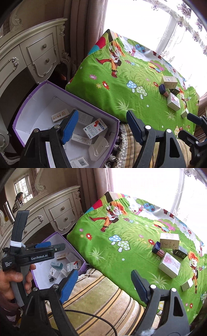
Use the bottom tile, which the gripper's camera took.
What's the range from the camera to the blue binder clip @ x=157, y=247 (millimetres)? 271 millimetres or so.
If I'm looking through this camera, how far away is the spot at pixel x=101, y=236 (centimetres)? About 35.1 centimetres.
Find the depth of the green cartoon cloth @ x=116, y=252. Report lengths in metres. 0.300 metres.
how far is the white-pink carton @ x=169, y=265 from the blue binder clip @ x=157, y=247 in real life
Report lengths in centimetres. Estimated: 8.9 centimetres.
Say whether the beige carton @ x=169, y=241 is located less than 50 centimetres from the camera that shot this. Yep.
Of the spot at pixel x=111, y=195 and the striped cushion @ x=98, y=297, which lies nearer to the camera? Closer: the striped cushion @ x=98, y=297
